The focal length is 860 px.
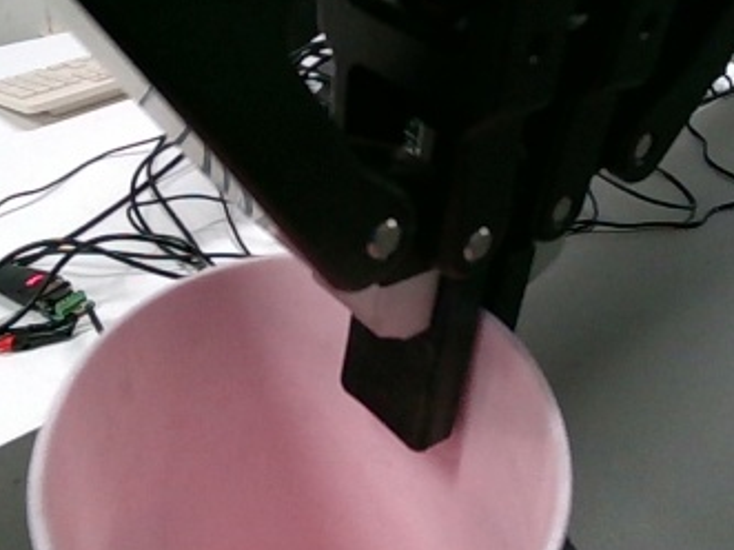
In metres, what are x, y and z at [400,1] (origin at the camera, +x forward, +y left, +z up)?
(0.097, -0.004, 0.032)

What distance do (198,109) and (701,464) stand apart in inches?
20.83

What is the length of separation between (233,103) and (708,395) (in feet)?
1.889

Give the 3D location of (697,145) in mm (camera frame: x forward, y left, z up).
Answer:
(922, -360, 141)

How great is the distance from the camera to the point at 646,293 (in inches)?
27.17

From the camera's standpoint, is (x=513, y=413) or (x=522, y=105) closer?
(x=522, y=105)

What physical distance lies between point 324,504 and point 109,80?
910mm

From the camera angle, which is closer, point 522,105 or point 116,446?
point 522,105

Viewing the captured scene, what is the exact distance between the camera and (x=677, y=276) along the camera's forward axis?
28.06 inches

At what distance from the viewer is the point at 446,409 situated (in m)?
0.136

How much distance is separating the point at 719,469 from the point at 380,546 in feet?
1.443

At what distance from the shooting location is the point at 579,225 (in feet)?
2.534

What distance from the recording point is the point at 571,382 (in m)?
0.601

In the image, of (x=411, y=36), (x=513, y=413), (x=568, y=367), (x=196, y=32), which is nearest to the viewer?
(x=196, y=32)

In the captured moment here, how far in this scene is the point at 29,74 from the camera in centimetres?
101.2

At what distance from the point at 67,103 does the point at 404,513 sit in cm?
89.8

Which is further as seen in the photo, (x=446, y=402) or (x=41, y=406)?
(x=41, y=406)

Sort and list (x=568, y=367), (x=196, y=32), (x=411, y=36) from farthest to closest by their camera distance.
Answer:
(x=568, y=367) → (x=411, y=36) → (x=196, y=32)

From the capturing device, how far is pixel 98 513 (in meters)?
0.127

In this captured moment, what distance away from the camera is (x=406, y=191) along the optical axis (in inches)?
4.40

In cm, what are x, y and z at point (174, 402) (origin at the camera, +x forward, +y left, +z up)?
(13.9, 3.1, -2.0)

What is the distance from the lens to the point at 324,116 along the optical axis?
9.4 centimetres
